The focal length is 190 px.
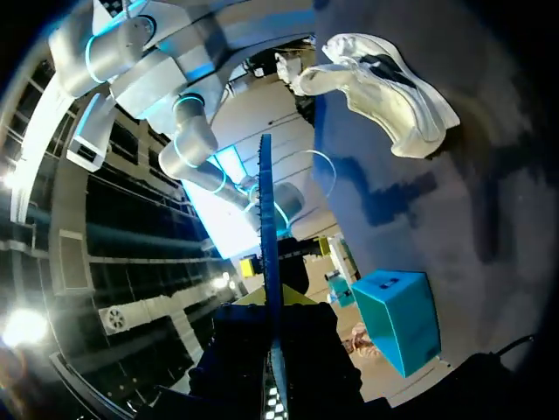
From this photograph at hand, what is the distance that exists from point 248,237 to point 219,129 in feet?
5.61

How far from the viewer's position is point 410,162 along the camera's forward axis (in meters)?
0.29

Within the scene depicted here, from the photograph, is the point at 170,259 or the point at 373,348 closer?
the point at 373,348

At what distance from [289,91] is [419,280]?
9.876ft

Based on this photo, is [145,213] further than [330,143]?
Yes

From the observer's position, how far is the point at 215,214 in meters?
1.79

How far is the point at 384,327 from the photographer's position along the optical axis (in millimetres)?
610

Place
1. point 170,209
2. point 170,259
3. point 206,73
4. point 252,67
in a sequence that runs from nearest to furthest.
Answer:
point 206,73, point 252,67, point 170,259, point 170,209

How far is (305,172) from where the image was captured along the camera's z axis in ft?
7.65

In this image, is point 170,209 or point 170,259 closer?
point 170,259

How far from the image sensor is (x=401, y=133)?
0.669 ft

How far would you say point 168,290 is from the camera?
3.46 m

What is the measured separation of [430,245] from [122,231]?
174.24 inches

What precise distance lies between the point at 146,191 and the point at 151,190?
0.685ft

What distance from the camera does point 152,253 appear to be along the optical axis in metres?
3.47

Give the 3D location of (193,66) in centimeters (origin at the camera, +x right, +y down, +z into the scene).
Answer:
(-25.8, -44.8, 38.4)

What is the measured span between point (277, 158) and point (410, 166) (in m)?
2.20

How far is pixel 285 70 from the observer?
186.2 centimetres

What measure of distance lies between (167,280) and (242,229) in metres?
3.11

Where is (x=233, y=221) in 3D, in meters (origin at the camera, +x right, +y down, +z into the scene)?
(-0.451, 0.077, 1.846)

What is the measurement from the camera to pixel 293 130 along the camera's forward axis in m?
2.41

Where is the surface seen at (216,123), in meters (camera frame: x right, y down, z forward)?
(-0.951, -1.389, 2.492)

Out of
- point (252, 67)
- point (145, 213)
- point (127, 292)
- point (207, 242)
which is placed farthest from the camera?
point (207, 242)
